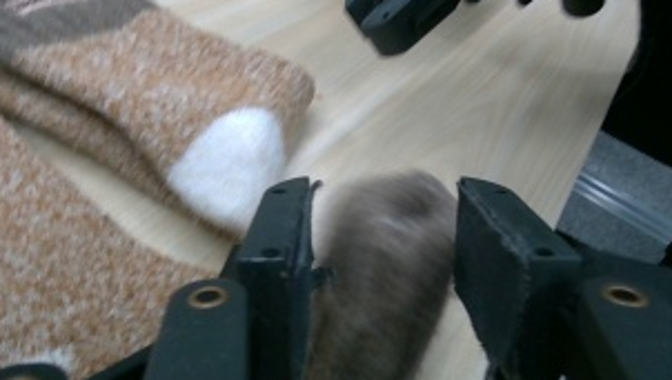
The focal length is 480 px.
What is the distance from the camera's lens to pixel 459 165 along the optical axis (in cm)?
25.1

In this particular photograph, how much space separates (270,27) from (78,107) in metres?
0.133

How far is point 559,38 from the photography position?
0.371m

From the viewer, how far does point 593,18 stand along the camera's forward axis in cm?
41.0

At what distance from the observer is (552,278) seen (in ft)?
0.236

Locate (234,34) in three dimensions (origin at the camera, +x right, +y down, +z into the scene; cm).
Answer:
(-5.8, -9.0, 27.7)

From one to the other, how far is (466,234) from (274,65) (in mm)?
154

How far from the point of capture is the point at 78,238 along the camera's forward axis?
0.165 m

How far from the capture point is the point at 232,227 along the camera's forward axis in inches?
6.57

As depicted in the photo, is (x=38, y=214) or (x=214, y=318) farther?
(x=38, y=214)

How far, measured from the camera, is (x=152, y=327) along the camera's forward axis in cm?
15.4

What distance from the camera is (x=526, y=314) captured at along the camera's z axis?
0.073 m

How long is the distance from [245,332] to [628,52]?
1.400 ft

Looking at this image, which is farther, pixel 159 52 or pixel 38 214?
pixel 159 52

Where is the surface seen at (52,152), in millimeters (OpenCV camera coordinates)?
(-115, -15, 198)

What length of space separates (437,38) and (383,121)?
0.106 metres

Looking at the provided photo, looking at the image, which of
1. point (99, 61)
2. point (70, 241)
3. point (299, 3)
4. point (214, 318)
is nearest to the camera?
point (214, 318)

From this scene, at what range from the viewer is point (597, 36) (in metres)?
0.386

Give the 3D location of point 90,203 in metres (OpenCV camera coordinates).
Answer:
(-0.088, 0.005, 0.175)

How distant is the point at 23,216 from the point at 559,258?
0.558ft

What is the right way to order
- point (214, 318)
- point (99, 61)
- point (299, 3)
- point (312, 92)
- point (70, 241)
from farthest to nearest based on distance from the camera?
point (299, 3), point (312, 92), point (99, 61), point (70, 241), point (214, 318)

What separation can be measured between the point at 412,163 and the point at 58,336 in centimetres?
16.6
